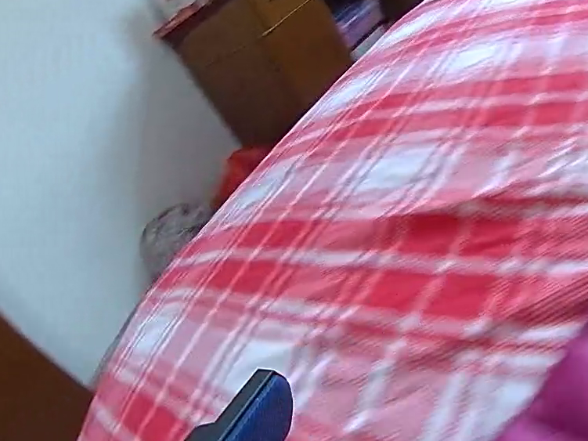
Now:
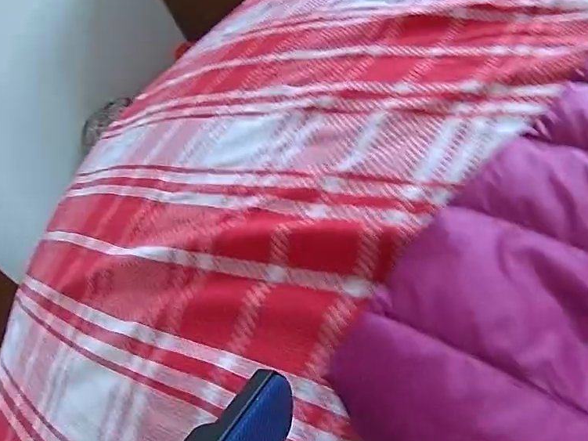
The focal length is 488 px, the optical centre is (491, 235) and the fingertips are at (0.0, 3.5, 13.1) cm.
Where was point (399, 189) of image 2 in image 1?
out of view
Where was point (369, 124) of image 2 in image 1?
[375, 373]
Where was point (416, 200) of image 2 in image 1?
out of view
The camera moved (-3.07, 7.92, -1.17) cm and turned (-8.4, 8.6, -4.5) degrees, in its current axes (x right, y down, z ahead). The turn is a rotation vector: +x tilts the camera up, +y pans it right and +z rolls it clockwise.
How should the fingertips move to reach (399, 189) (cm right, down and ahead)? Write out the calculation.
Same point in image 1: out of view, so can't triangulate
Estimated depth: about 18.9 cm
Right of the camera = (x - centre x) * depth / focal length = (399 - 491) * 18.9 / 488 = -3.6 cm
Down from the camera = (y - centre y) * depth / focal length = (189 - 235) * 18.9 / 488 = -1.8 cm
From the fingertips = (right, down, depth) - fingertips = (-3.6, -1.8, 18.9) - (0.0, 3.5, 13.1) = (-3.6, -5.3, 5.8) cm
Would the fingertips close on that exact spot? no
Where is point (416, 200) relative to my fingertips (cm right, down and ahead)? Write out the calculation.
Same point in image 1: out of view, so can't triangulate
Estimated depth: about 18.3 cm
Right of the camera = (x - centre x) * depth / focal length = (416 - 491) * 18.3 / 488 = -2.8 cm
Down from the camera = (y - centre y) * depth / focal length = (200 - 235) * 18.3 / 488 = -1.3 cm
From the fingertips = (right, down, depth) - fingertips = (-2.8, -1.3, 18.3) - (0.0, 3.5, 13.1) = (-2.8, -4.8, 5.2) cm
Would the fingertips close on that exact spot? no
